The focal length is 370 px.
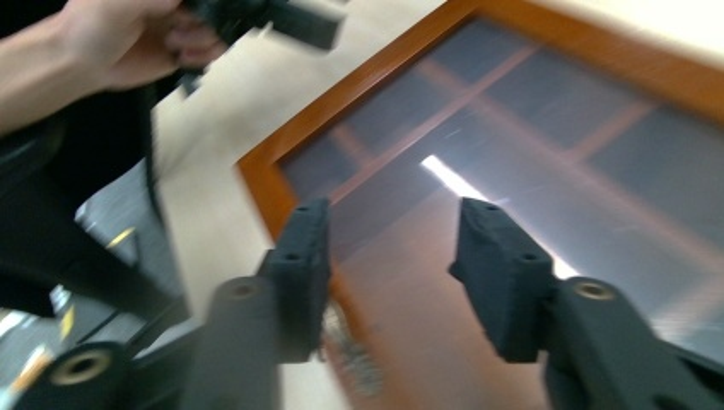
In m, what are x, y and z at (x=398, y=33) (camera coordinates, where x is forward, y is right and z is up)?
(0.333, 0.034, 0.154)

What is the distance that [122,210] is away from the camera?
171.8 centimetres

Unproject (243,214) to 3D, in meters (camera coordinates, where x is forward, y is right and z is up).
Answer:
(0.294, -0.093, -0.008)

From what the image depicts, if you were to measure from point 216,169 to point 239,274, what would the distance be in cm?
11.7

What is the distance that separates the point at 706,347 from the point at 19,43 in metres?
0.430

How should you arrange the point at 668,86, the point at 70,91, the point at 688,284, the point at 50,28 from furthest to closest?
the point at 70,91 > the point at 50,28 > the point at 668,86 > the point at 688,284

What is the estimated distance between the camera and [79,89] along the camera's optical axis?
0.286m

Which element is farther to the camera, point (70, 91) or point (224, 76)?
point (224, 76)

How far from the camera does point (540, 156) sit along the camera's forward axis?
0.715 ft

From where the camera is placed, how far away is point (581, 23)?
9.94 inches

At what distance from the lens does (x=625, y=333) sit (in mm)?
57

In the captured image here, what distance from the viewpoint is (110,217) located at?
1726mm

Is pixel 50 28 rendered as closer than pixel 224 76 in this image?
Yes

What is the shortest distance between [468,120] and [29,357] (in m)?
1.891

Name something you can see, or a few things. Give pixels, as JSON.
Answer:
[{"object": "glass lid", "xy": [547, 137]}]

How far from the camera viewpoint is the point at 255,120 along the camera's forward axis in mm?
350

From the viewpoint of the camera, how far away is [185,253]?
297 mm

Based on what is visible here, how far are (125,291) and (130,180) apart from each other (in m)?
1.600
